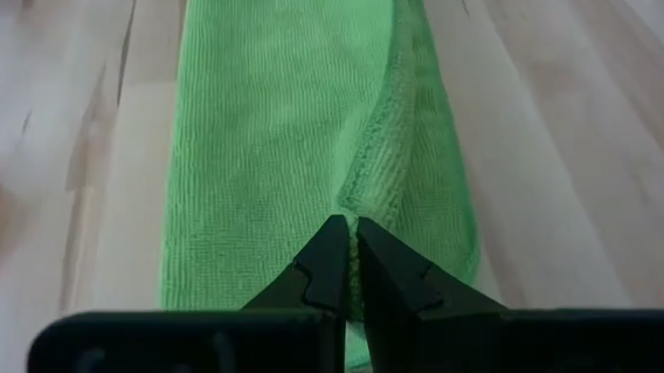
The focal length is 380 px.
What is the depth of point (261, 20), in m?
0.216
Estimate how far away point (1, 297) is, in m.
0.172
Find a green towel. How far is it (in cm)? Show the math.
Location: (316, 139)
Endpoints: (174, 130), (452, 130)
Apparent size = 452 - 174 = 278 px
Actual size ≈ 13.5 cm
Distance = focal length · actual size / apparent size = 380 · 13.5 / 278 = 18.5 cm
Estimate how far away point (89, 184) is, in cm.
19.5
